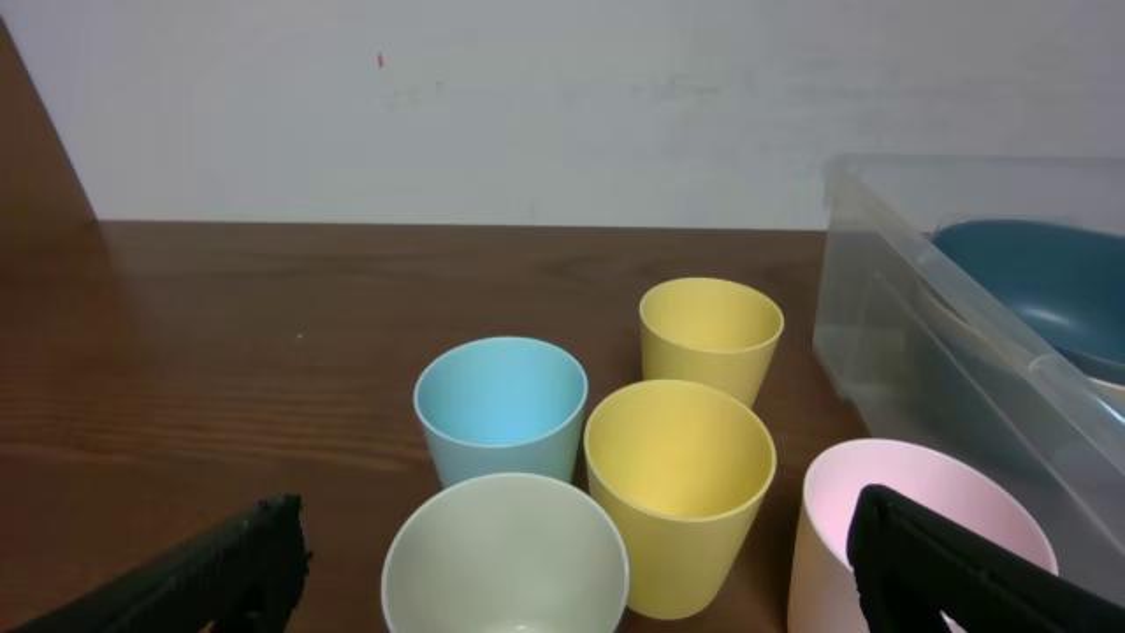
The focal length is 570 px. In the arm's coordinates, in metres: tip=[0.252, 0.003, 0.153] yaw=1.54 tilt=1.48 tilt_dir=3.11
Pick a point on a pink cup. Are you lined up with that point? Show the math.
Pink cup: pixel (927, 475)
Where the gripper would land if it went straight down: below the image
Error right in the image ≈ 0.143 m
Error up in the image ≈ 0.094 m
Image right, in the arm's axes = (cos(yaw), sin(yaw)) = (cos(1.54), sin(1.54)) = (0.031, 1.000)
Image up, in the arm's axes = (-sin(yaw), cos(yaw)) = (-1.000, 0.031)
Move = error right × image right + error up × image up = 0.143 × (0.031, 1.000) + 0.094 × (-1.000, 0.031) = (-0.090, 0.146) m
New position = tip + move = (0.252, 0.003) + (-0.090, 0.146) = (0.162, 0.149) m
Length of the move = √((-0.090)² + 0.146²) = 0.172 m
Lined up (within 0.02 m)? 0.172 ≥ 0.02, so no
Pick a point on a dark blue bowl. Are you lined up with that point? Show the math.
Dark blue bowl: pixel (1048, 266)
Where the gripper would land if it went straight down: below the image
Error right in the image ≈ 0.318 m
Error up in the image ≈ 0.273 m
Image right, in the arm's axes = (cos(yaw), sin(yaw)) = (cos(1.54), sin(1.54)) = (0.031, 1.000)
Image up, in the arm's axes = (-sin(yaw), cos(yaw)) = (-1.000, 0.031)
Move = error right × image right + error up × image up = 0.318 × (0.031, 1.000) + 0.273 × (-1.000, 0.031) = (-0.263, 0.326) m
New position = tip + move = (0.252, 0.003) + (-0.263, 0.326) = (-0.011, 0.329) m
Length of the move = √((-0.263)² + 0.326²) = 0.419 m
Lined up (within 0.02 m)? 0.419 ≥ 0.02, so no
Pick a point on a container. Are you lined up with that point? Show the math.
Container: pixel (958, 385)
Where the gripper would land if it went straight down: below the image
Error right in the image ≈ 0.171 m
Error up in the image ≈ 0.131 m
Image right, in the arm's axes = (cos(yaw), sin(yaw)) = (cos(1.54), sin(1.54)) = (0.031, 1.000)
Image up, in the arm's axes = (-sin(yaw), cos(yaw)) = (-1.000, 0.031)
Move = error right × image right + error up × image up = 0.171 × (0.031, 1.000) + 0.131 × (-1.000, 0.031) = (-0.126, 0.175) m
New position = tip + move = (0.252, 0.003) + (-0.126, 0.175) = (0.126, 0.178) m
Length of the move = √((-0.126)² + 0.175²) = 0.216 m
Lined up (within 0.02 m)? 0.216 ≥ 0.02, so no
